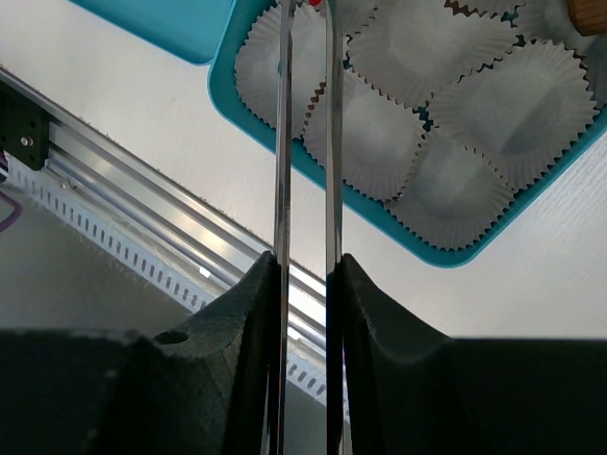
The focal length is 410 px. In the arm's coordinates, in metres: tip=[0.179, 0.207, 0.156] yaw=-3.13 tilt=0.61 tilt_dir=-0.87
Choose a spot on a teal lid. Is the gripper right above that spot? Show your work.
Teal lid: pixel (174, 2)
Where the gripper would land: (389, 169)
Gap right in the image ≈ -0.170 m
Gap up in the image ≈ 0.095 m
Image right, in the arm's axes = (cos(yaw), sin(yaw)) = (cos(-3.13), sin(-3.13)) = (-1.000, -0.012)
Image up, in the arm's axes = (-sin(yaw), cos(yaw)) = (0.012, -1.000)
Move = gap right · image right + gap up · image up = -0.170 · (-1.000, -0.012) + 0.095 · (0.012, -1.000) = (0.171, -0.093) m
Target = tip + move = (0.179, 0.207) + (0.171, -0.093) = (0.350, 0.114) m
Length of the move = √(0.171² + (-0.093)²) = 0.195 m
Lined up (within 0.02 m)? 0.195 ≥ 0.02, so no
